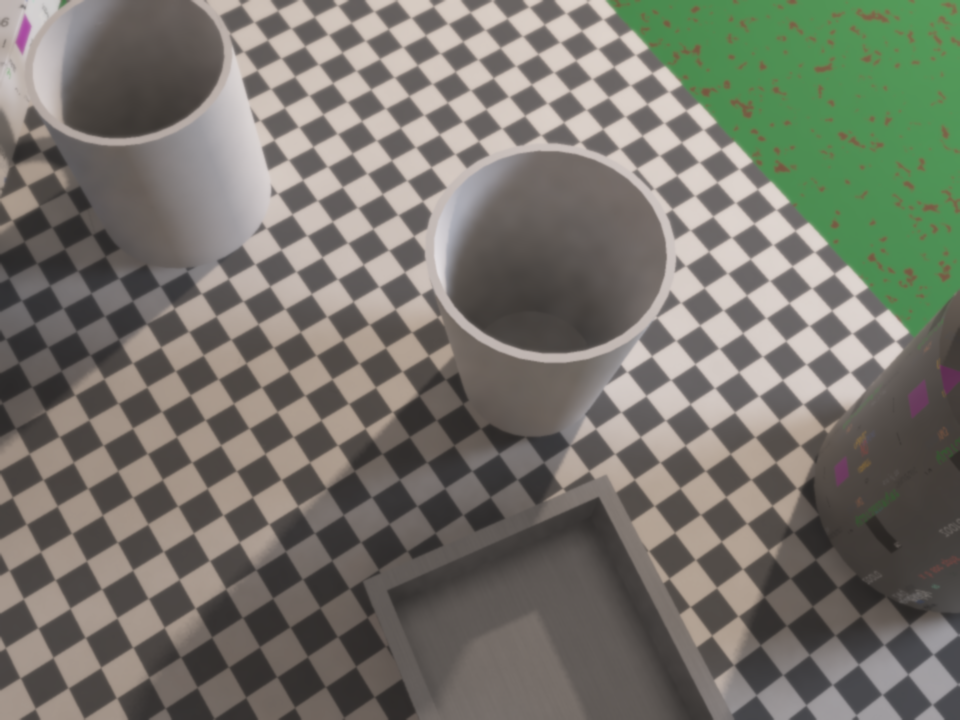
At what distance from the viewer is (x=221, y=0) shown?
0.523 metres

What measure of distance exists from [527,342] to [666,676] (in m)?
0.143

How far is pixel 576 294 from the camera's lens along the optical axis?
0.432 metres

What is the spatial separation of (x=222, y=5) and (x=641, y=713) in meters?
0.377

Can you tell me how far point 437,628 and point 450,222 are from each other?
0.151m

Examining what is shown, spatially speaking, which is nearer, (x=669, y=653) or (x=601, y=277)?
(x=669, y=653)

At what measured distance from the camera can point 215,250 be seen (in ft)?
1.500

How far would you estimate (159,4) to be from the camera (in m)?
0.417

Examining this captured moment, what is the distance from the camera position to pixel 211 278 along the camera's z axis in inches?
18.12

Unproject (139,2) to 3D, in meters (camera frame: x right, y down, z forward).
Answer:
(-0.133, -0.139, 0.416)

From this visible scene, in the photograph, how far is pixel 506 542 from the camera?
1.290 feet

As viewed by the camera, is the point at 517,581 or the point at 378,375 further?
the point at 378,375

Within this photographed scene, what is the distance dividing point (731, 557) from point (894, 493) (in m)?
0.081

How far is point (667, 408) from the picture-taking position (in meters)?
0.440

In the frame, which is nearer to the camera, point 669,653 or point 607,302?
point 669,653

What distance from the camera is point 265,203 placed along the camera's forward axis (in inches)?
18.51

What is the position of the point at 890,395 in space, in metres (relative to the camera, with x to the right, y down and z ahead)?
(0.134, 0.012, 0.350)
